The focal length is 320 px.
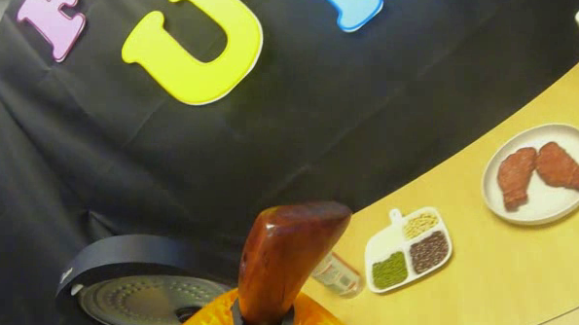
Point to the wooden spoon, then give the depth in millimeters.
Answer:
[288, 257], 97 millimeters

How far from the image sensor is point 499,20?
0.553 meters

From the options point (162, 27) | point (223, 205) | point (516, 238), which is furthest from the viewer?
point (223, 205)

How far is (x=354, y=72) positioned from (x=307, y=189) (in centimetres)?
35.1

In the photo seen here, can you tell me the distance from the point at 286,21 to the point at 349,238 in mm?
580

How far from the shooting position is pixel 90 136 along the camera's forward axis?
85.0cm

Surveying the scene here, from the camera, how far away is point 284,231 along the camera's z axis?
0.094 metres

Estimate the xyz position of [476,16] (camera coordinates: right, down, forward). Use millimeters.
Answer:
(447, -380, 563)

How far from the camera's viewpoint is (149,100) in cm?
75.9

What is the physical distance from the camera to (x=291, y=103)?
2.357 feet

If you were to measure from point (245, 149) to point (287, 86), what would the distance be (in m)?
0.207

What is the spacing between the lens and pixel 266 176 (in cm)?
80.5

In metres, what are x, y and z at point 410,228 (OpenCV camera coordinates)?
(0.236, 0.145, 0.571)

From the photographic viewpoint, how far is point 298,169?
78.9cm

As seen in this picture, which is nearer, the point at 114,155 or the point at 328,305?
the point at 328,305

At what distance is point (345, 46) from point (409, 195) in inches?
15.94

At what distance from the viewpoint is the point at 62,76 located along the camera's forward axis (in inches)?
30.22

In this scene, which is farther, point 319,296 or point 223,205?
point 223,205
